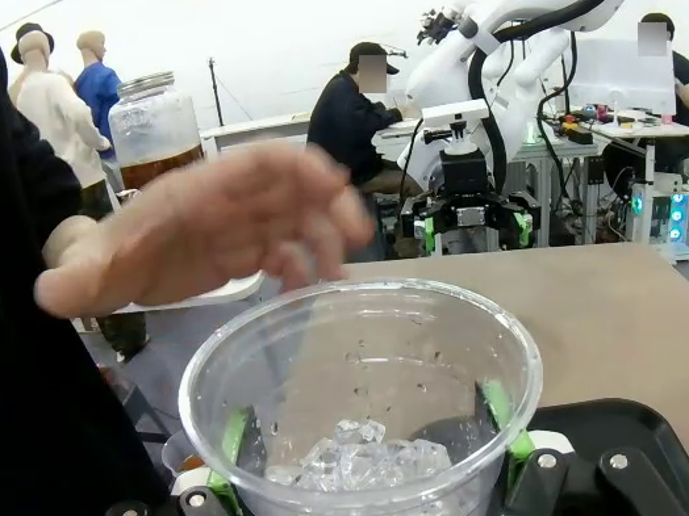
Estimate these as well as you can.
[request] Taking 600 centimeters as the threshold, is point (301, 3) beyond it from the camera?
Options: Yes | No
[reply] No
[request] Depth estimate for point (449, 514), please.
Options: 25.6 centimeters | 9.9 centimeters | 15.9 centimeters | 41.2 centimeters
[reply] 9.9 centimeters
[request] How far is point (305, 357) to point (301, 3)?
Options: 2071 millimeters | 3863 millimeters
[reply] 3863 millimeters
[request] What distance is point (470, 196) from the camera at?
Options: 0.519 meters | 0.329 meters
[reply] 0.519 meters
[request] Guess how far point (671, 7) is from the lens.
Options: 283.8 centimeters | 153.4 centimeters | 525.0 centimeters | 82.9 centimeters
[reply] 283.8 centimeters
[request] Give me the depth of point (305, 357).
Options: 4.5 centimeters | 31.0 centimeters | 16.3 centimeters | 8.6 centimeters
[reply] 16.3 centimeters
